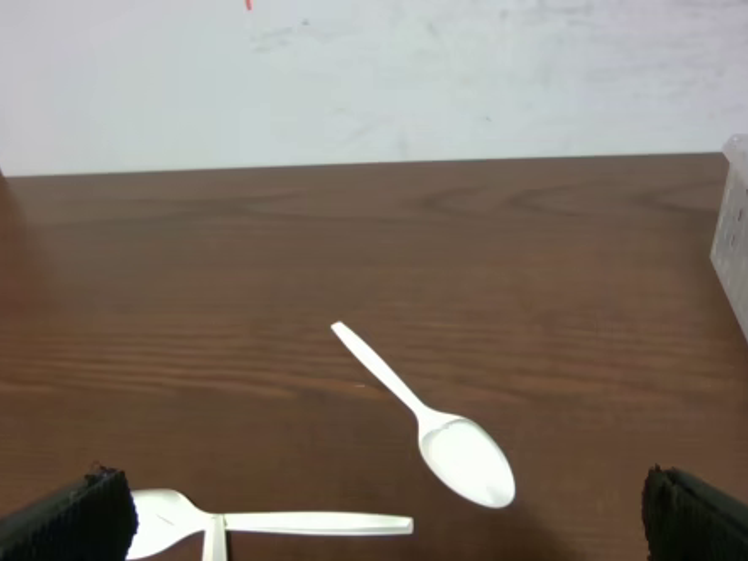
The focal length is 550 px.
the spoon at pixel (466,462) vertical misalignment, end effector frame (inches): 5 down
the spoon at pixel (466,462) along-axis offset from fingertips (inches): 6
